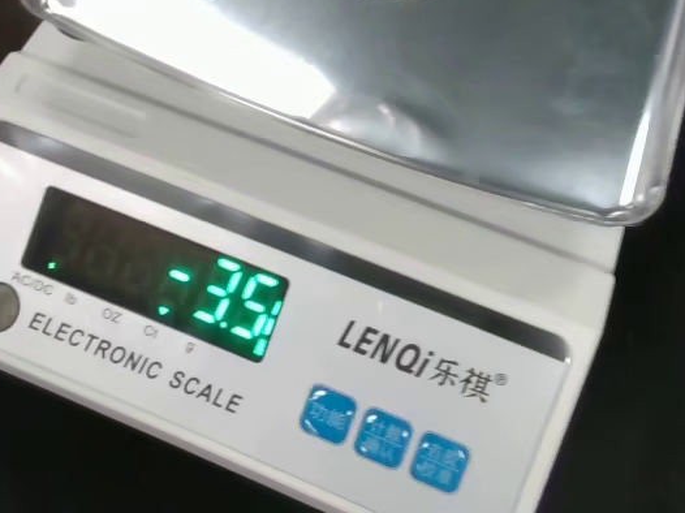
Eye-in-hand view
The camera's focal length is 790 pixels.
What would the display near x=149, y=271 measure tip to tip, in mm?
about 77 millimetres
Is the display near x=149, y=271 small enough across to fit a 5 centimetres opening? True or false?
true
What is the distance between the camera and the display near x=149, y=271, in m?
about 0.230 metres
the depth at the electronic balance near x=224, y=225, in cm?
about 22.7 centimetres
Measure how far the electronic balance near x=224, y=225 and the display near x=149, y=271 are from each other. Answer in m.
about 0.026 metres
